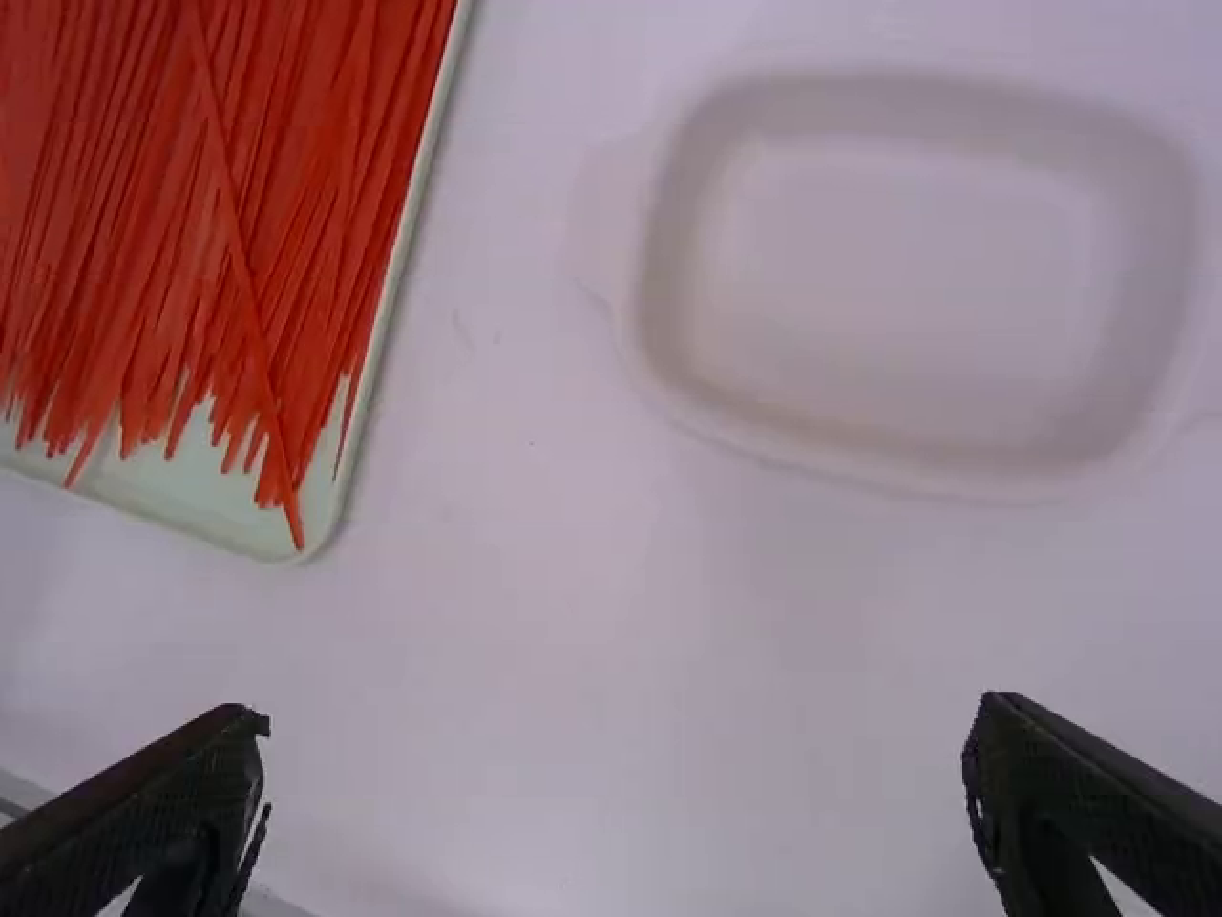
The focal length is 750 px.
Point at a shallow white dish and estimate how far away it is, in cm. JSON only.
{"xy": [913, 281], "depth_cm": 29.0}
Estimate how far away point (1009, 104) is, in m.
0.262
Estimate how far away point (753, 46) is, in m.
0.306
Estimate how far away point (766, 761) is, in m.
0.304
